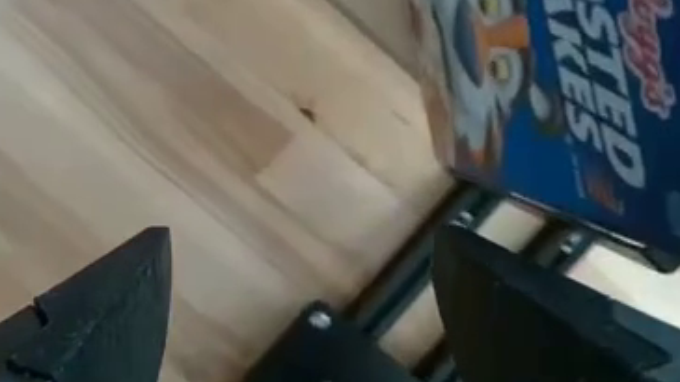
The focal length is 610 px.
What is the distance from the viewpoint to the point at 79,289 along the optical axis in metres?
0.077

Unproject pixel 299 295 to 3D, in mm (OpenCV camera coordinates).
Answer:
(-25, 60, 358)

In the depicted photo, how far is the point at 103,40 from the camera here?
12.43 inches

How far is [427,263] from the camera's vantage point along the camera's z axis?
1.152ft

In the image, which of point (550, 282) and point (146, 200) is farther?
point (146, 200)

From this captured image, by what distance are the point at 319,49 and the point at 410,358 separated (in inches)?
7.35

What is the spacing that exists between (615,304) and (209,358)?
31.0 centimetres

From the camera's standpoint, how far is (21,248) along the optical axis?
32.7 centimetres

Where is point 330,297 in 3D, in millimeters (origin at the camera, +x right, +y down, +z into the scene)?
(-7, 61, 361)

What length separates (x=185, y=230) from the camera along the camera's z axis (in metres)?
0.341

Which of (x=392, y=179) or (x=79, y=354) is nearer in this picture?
(x=79, y=354)

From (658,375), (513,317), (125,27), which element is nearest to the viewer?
(658,375)

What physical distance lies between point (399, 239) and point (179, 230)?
127 millimetres

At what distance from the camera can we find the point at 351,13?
0.630 feet

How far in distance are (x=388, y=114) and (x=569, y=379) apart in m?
0.284

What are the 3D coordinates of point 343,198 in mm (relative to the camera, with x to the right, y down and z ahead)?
(1, 4, 353)

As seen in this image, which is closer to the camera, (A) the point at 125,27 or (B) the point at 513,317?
(B) the point at 513,317

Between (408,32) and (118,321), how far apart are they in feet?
0.478

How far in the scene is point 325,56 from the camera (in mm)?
338

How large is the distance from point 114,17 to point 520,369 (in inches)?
11.79

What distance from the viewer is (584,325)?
0.073 meters

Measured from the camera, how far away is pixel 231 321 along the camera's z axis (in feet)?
1.160

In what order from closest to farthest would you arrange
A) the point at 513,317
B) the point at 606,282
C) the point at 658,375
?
the point at 658,375 < the point at 513,317 < the point at 606,282
